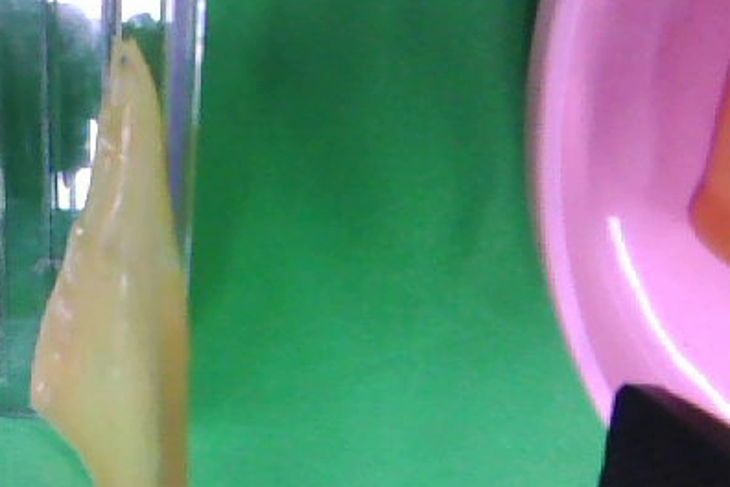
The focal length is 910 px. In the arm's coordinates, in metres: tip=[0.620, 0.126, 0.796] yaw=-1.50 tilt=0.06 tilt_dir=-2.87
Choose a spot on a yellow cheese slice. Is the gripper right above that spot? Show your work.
Yellow cheese slice: at (128, 366)
Spot straight below the gripper: (229, 245)
Offset right in the picture ≈ -0.018 m
Offset up in the picture ≈ -0.008 m
Picture right, in the arm's axes = (cos(yaw), sin(yaw)) = (cos(-1.50), sin(-1.50)) = (0.071, -0.997)
Picture up, in the arm's axes = (-sin(yaw), cos(yaw)) = (0.997, 0.071)
Move = offset right * picture right + offset up * picture up = -0.018 * (0.071, -0.997) + (-0.008) * (0.997, 0.071) = (-0.009, 0.017) m
Target = tip + move = (0.620, 0.126) + (-0.009, 0.017) = (0.611, 0.143) m
Distance to move = sqrt((-0.009)^2 + 0.017^2) = 0.019 m
Lined up (within 0.02 m)? 0.019 < 0.02, so yes
